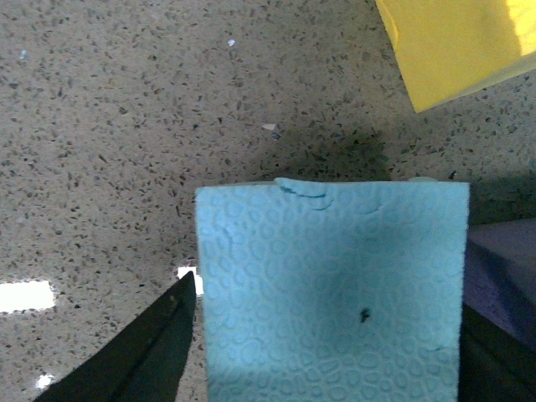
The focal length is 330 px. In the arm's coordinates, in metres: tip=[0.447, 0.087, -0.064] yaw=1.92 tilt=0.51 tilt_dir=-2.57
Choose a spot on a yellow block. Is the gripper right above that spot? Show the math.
Yellow block: at (456, 46)
Where the gripper would land: (294, 279)
Gap right in the image ≈ 0.040 m
Gap up in the image ≈ 0.063 m
Image right, in the arm's axes = (cos(yaw), sin(yaw)) = (cos(1.92), sin(1.92)) = (-0.342, 0.940)
Image up, in the arm's axes = (-sin(yaw), cos(yaw)) = (-0.940, -0.342)
Move = gap right * image right + gap up * image up = 0.040 * (-0.342, 0.940) + 0.063 * (-0.940, -0.342) = (-0.073, 0.016) m
Target = tip + move = (0.447, 0.087) + (-0.073, 0.016) = (0.374, 0.103) m
Length of the move = sqrt((-0.073)^2 + 0.016^2) = 0.075 m
Lined up (within 0.02 m)? 0.075 >= 0.02, so no
